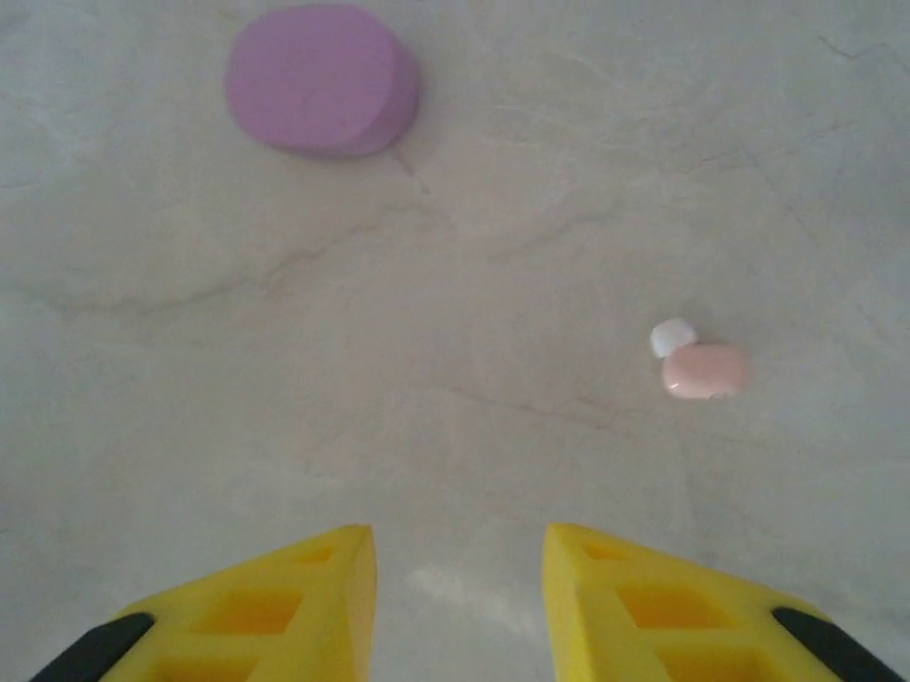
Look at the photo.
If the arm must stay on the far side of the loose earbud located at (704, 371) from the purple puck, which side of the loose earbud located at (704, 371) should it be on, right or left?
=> right
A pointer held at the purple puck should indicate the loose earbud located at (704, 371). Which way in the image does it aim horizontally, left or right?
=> right
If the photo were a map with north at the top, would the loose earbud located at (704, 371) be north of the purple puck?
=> no
